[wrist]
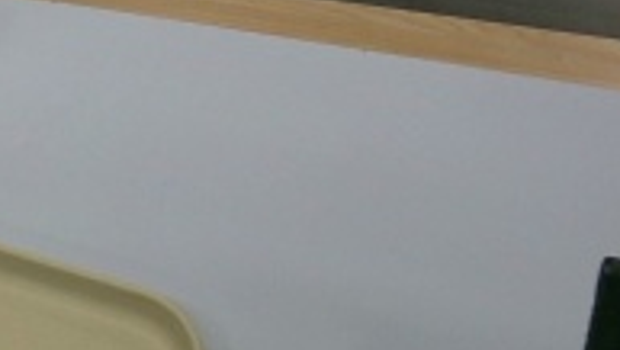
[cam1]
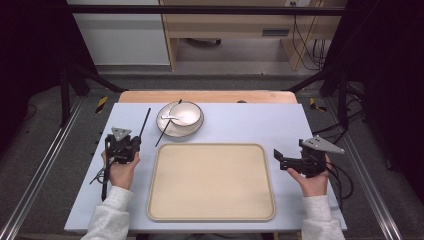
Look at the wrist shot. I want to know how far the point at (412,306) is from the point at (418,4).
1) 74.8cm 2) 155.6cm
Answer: 2)
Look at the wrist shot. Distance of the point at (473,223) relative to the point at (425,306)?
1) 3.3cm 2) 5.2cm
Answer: 2)
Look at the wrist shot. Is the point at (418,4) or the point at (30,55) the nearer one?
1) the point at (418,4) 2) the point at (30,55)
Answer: 2)
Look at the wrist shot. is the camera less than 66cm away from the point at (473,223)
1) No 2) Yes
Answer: 2)
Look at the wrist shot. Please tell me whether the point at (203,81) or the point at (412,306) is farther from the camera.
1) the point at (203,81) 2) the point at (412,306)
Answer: 1)
